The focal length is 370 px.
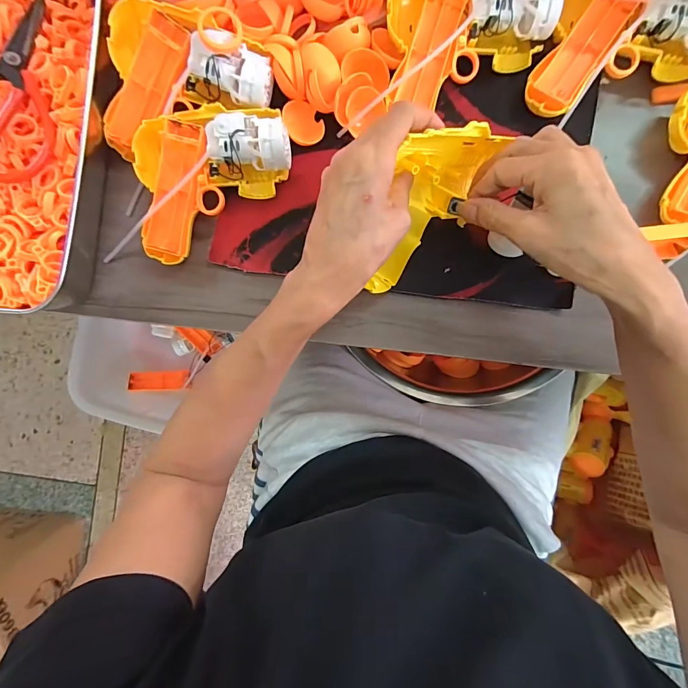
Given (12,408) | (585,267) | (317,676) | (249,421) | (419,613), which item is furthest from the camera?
(12,408)

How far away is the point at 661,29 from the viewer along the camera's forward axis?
29.9 centimetres

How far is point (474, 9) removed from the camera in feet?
0.996

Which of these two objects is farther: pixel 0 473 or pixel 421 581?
pixel 0 473

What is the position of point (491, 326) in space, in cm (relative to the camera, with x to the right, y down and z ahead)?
(13.0, -1.5, 32.6)

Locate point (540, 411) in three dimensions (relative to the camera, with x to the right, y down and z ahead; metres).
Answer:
(0.265, 0.091, 0.497)

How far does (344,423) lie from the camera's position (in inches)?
16.73

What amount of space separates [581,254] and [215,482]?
30.2cm

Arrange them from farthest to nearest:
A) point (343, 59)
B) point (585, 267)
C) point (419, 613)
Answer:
point (343, 59) > point (585, 267) > point (419, 613)

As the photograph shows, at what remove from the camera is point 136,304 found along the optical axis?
0.351m

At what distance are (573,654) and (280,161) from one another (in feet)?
1.218

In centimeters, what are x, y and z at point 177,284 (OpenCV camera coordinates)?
(-15.6, -5.6, 34.7)

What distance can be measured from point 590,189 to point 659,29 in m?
0.215

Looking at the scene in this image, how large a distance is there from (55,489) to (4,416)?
10.20 inches

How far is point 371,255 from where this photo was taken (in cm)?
23.6

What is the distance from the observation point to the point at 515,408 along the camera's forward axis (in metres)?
0.493

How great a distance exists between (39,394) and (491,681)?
51.93 inches

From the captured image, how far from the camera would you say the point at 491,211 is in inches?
10.15

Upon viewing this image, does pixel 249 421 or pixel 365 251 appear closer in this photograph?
pixel 365 251

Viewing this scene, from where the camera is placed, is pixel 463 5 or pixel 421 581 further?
pixel 463 5

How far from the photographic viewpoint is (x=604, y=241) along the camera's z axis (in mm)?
213

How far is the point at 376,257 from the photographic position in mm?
238

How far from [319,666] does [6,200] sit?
412 millimetres
